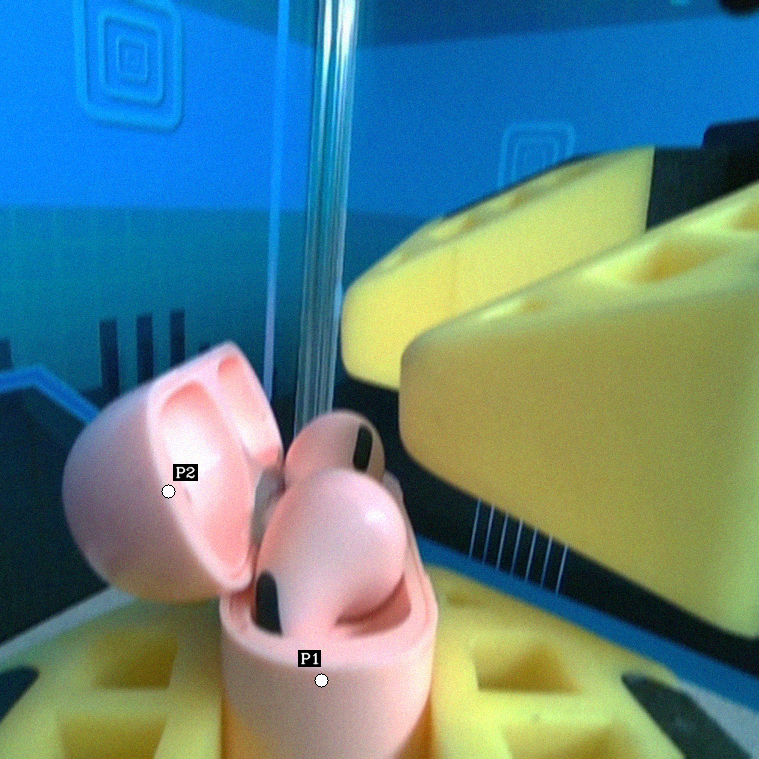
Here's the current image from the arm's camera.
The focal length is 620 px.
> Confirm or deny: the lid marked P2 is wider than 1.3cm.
Yes
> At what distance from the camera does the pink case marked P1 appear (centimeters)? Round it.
Around 5cm
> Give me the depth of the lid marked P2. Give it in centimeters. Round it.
Around 6cm
